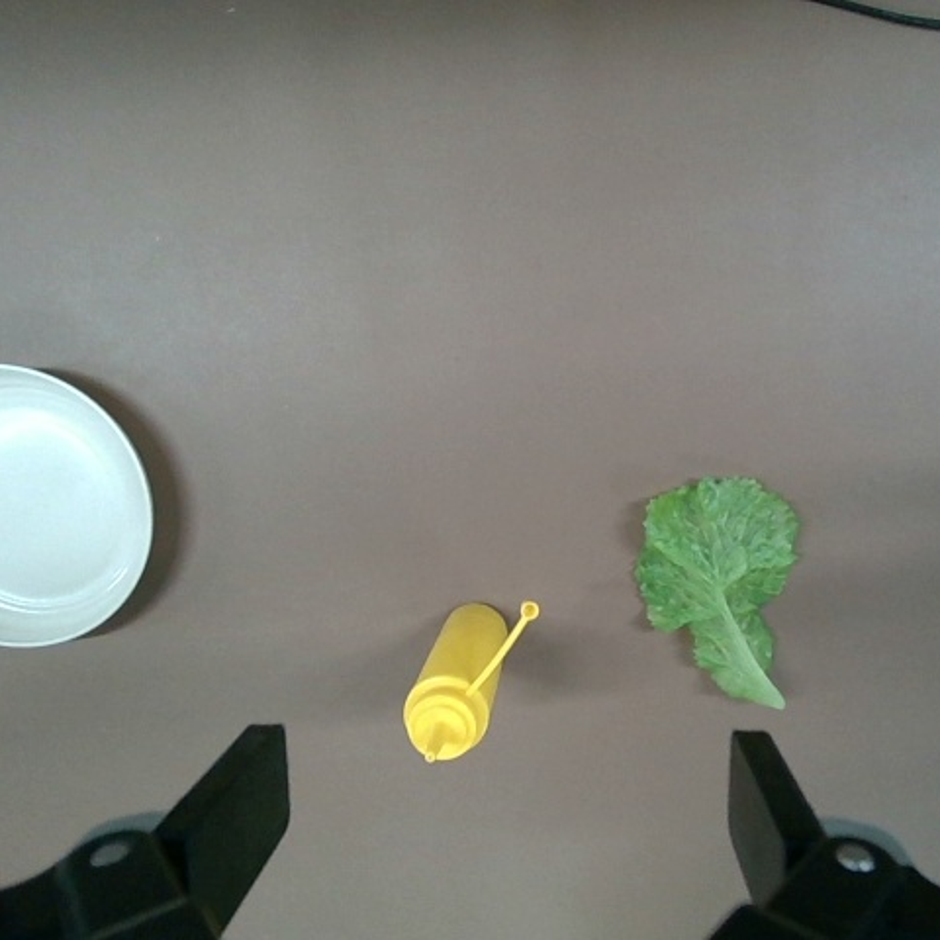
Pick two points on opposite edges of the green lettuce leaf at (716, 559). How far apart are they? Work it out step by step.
Actual span ~ 13.9 cm
Edge pixels: (707, 670), (723, 479)
Span in pixels = sqrt((723 - 707)**2 + (670 - 479)**2) = 192 px
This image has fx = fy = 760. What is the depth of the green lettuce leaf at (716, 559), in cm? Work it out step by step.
Distance = focal length * actual span / span in pixels = 760 * 13.9 / 192 = 55.0 cm
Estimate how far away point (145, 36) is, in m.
0.498
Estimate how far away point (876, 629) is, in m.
0.559
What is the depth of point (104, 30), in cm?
49.8
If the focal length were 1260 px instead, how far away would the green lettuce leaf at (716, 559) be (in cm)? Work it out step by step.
Distance = focal length * actual span / span in pixels = 1260 * 13.9 / 192 = 91.2 cm
